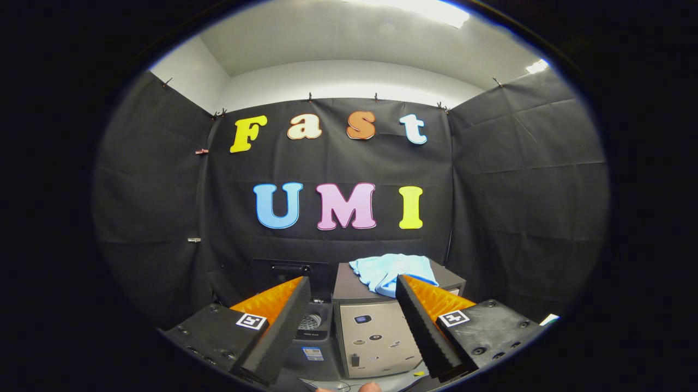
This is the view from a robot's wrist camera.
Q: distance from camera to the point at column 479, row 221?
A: 87.1 cm.
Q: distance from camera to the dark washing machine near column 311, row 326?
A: 54.1 cm.
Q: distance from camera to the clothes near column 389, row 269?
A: 52.3 cm.
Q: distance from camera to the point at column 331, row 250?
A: 100.5 cm.
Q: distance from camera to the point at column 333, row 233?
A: 102.1 cm.
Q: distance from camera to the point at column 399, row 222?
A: 105.2 cm.
